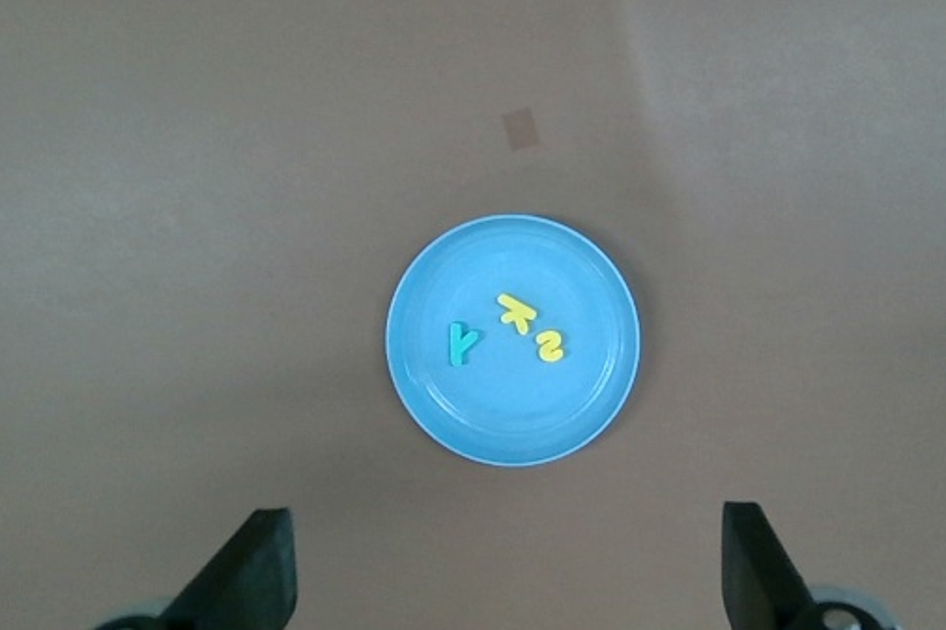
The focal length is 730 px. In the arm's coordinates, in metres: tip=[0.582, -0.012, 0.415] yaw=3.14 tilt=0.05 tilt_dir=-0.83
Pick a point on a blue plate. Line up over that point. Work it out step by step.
Blue plate: pixel (511, 326)
Where the gripper would land: (562, 295)
Error right in the picture ≈ -0.041 m
Error up in the picture ≈ -0.024 m
Picture right, in the arm's axes = (cos(yaw), sin(yaw)) = (cos(3.14), sin(3.14)) = (-1.000, 0.002)
Picture up, in the arm's axes = (-sin(yaw), cos(yaw)) = (-0.002, -1.000)
Move = error right * picture right + error up * picture up = -0.041 * (-1.000, 0.002) + (-0.024) * (-0.002, -1.000) = (0.041, 0.024) m
Target = tip + move = (0.582, -0.012) + (0.041, 0.024) = (0.623, 0.012) m
Length of the move = sqrt(0.041^2 + 0.024^2) = 0.048 m
Lined up before moving (within 0.02 m)? 0.048 >= 0.02, so no
